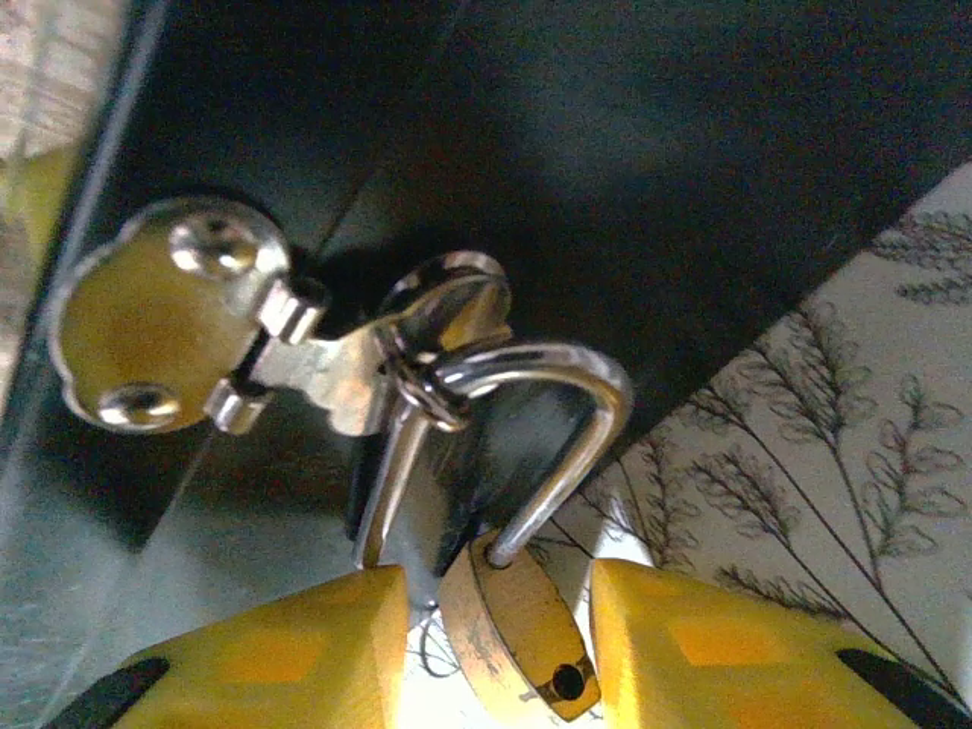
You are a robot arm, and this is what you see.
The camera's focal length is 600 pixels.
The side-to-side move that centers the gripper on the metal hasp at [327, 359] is two centimetres to the left.
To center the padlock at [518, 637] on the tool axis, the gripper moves zero centimetres to the right and one centimetre down.
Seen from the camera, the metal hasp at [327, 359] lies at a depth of six centimetres.
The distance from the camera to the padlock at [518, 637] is ten centimetres.
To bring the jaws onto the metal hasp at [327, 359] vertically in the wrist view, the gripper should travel five centimetres up.
